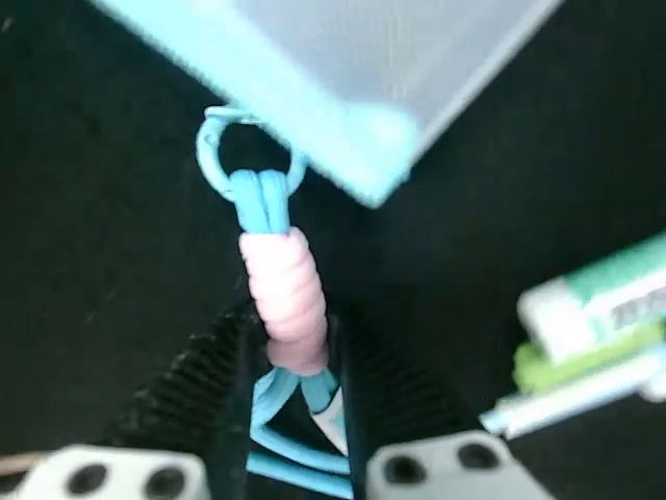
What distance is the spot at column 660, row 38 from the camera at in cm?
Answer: 11.1 centimeters
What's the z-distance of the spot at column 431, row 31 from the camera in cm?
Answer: 11.1 centimeters
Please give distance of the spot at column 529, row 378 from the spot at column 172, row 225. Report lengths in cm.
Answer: 11.4 centimeters
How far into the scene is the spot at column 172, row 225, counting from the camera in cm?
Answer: 13.1 centimeters
